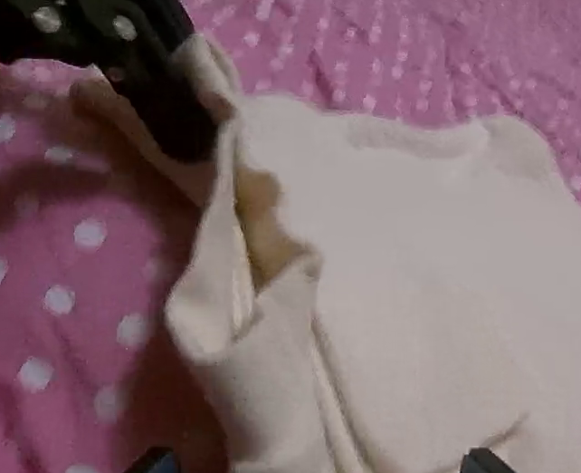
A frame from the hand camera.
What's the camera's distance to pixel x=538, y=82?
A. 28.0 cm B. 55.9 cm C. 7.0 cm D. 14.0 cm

B.

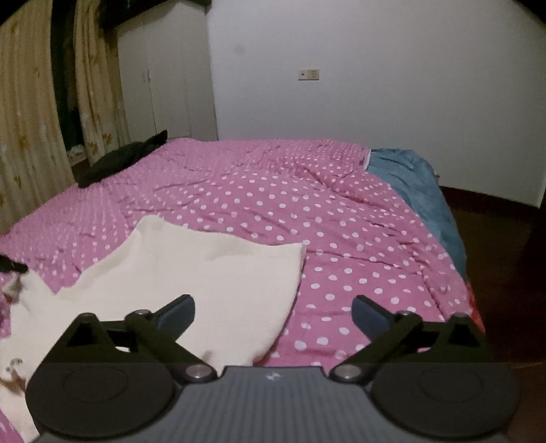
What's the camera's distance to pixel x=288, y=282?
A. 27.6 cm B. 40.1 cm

A.

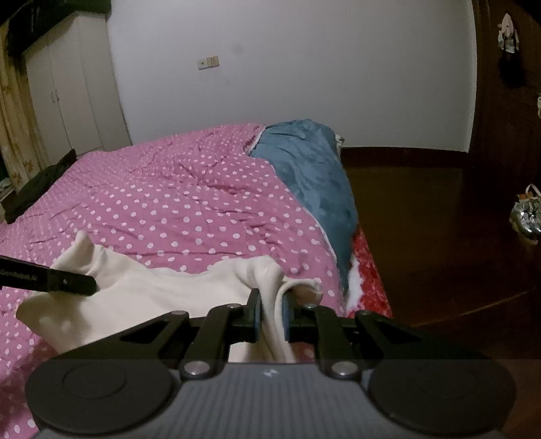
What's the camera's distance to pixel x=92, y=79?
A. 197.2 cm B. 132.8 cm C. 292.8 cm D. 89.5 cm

B.

